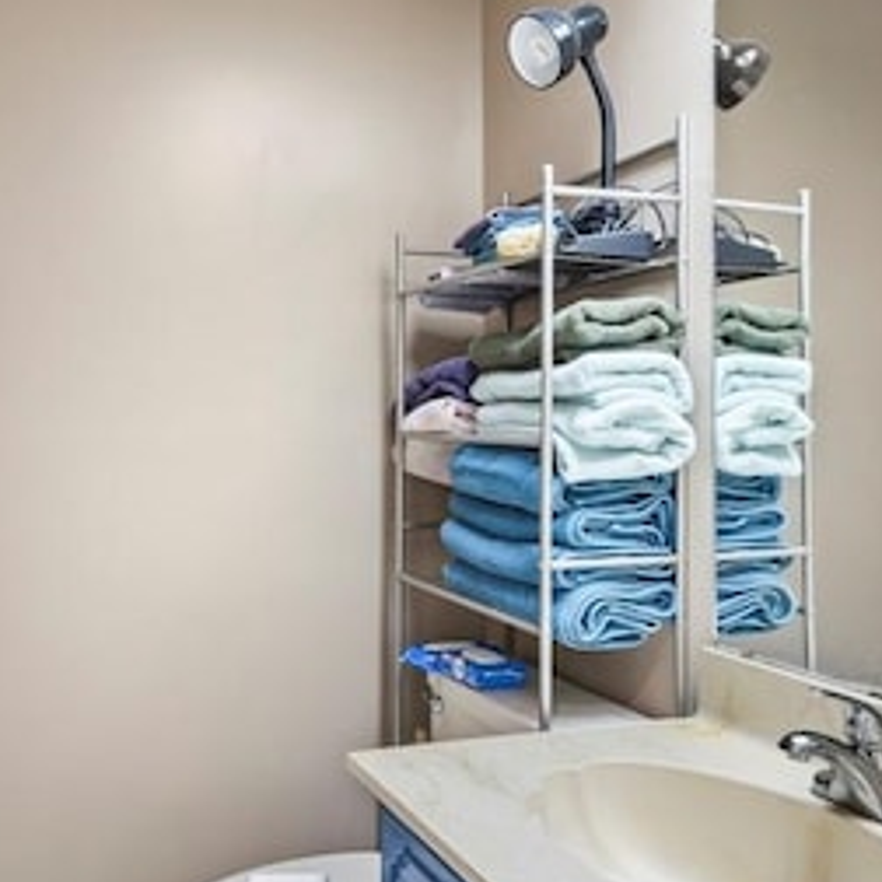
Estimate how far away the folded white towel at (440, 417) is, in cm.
163.5
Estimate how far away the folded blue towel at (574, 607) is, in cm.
138.1
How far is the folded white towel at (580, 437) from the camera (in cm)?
133.4
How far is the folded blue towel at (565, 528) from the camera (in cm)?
138.8
